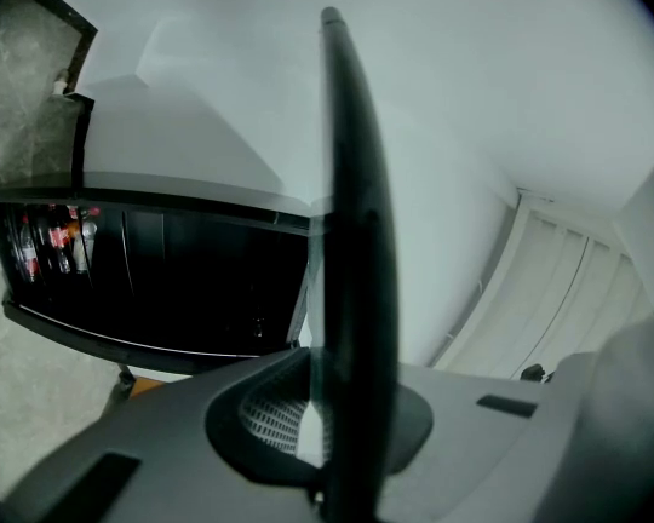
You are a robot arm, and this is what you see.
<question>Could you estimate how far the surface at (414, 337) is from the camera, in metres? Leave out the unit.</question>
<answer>1.360</answer>
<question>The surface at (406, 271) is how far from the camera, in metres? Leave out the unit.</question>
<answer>1.010</answer>
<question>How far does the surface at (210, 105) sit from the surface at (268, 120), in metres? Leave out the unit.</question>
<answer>0.207</answer>
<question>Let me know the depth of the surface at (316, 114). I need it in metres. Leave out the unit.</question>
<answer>0.537</answer>
